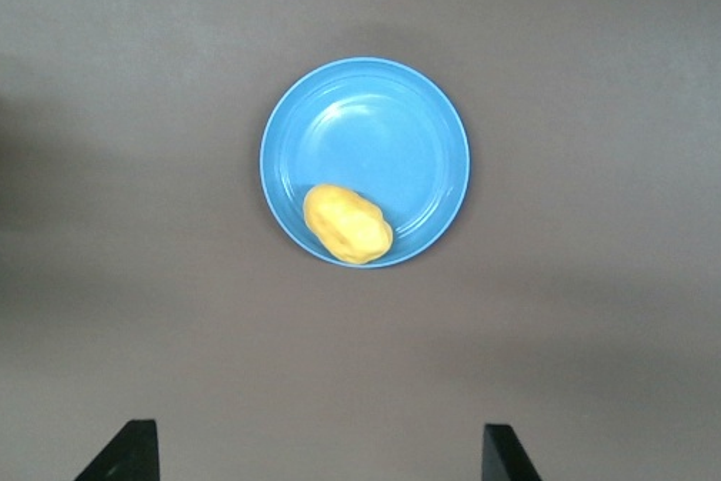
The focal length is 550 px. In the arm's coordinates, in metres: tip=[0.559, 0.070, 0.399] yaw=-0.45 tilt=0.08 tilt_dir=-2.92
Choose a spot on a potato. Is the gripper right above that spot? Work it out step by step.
Potato: at (347, 224)
Where the gripper would land: (369, 237)
Gap right in the image ≈ -0.020 m
Gap up in the image ≈ 0.013 m
Image right, in the arm's axes = (cos(yaw), sin(yaw)) = (cos(-0.45), sin(-0.45)) = (0.900, -0.435)
Image up, in the arm's axes = (-sin(yaw), cos(yaw)) = (0.435, 0.900)
Move = gap right × image right + gap up × image up = -0.020 × (0.900, -0.435) + 0.013 × (0.435, 0.900) = (-0.012, 0.020) m
New position = tip + move = (0.559, 0.070) + (-0.012, 0.020) = (0.547, 0.090) m
Length of the move = √((-0.012)² + 0.020²) = 0.023 m
Lined up (within 0.02 m)? 0.023 ≥ 0.02, so no
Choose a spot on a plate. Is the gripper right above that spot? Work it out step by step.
Plate: at (373, 126)
Where the gripper would land: (369, 237)
Gap right in the image ≈ 0.003 m
Gap up in the image ≈ 0.101 m
Image right, in the arm's axes = (cos(yaw), sin(yaw)) = (cos(-0.45), sin(-0.45)) = (0.900, -0.435)
Image up, in the arm's axes = (-sin(yaw), cos(yaw)) = (0.435, 0.900)
Move = gap right × image right + gap up × image up = 0.003 × (0.900, -0.435) + 0.101 × (0.435, 0.900) = (0.047, 0.090) m
New position = tip + move = (0.559, 0.070) + (0.047, 0.090) = (0.606, 0.160) m
Length of the move = √(0.047² + 0.090²) = 0.102 m
Lined up (within 0.02 m)? 0.102 ≥ 0.02, so no
